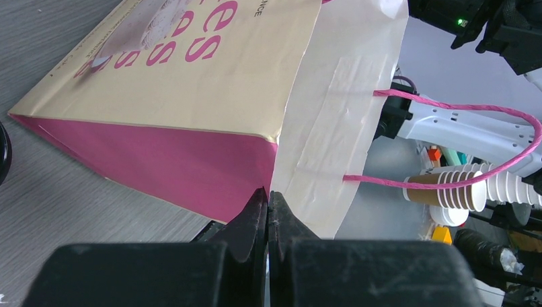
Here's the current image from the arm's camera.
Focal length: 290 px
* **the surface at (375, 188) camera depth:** 668 mm
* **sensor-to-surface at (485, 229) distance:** 3109 mm
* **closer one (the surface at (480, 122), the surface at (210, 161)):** The surface at (210, 161)
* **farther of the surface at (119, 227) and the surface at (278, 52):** The surface at (119, 227)
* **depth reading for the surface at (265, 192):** 132 mm
